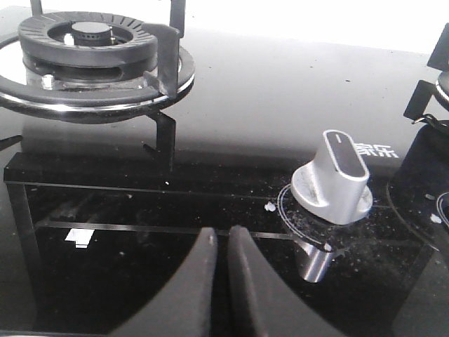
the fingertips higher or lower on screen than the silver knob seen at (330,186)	lower
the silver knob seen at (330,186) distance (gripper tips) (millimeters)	77
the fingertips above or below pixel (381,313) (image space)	above
